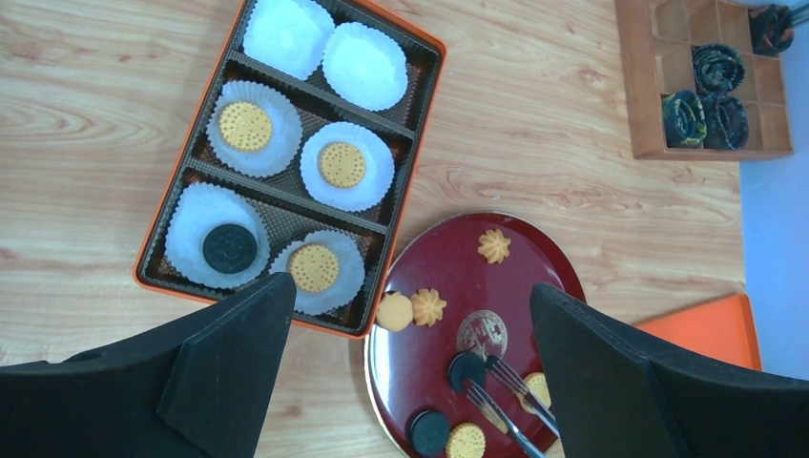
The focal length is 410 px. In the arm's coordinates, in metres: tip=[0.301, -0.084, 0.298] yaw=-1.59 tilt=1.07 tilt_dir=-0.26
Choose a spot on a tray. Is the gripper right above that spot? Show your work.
Tray: at (285, 221)
Going straight down, the gripper lands at: (298, 289)
Offset right in the picture ≈ -0.018 m
Offset up in the picture ≈ 0.065 m
Picture right, in the arm's axes = (cos(yaw), sin(yaw)) = (cos(-1.59), sin(-1.59)) = (-0.019, -1.000)
Picture up, in the arm's axes = (-sin(yaw), cos(yaw)) = (1.000, -0.019)
Move = offset right × picture right + offset up × picture up = -0.018 × (-0.019, -1.000) + 0.065 × (1.000, -0.019) = (0.065, 0.017) m
New position = tip + move = (0.301, -0.084) + (0.065, 0.017) = (0.366, -0.067) m
Distance to move = √(0.065² + 0.017²) = 0.067 m
Lined up (within 0.02 m)? 0.067 ≥ 0.02, so no
